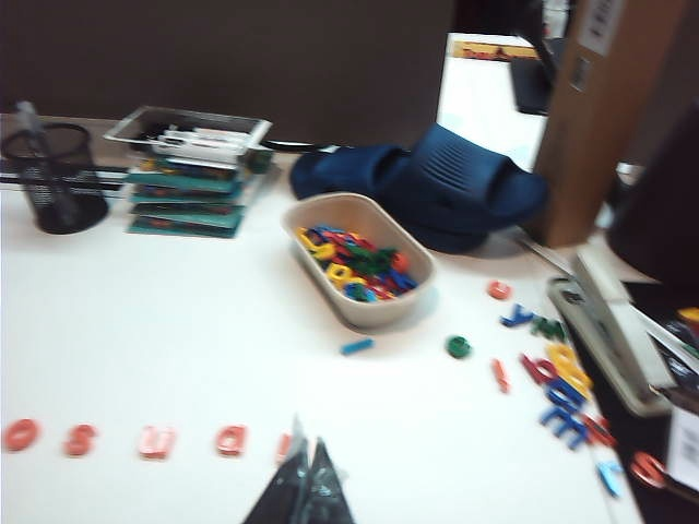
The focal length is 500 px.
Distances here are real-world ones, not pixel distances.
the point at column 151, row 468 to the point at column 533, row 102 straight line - 0.85 m
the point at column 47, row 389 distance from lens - 0.42 m
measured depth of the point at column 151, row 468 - 0.37 m
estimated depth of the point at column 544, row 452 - 0.39 m
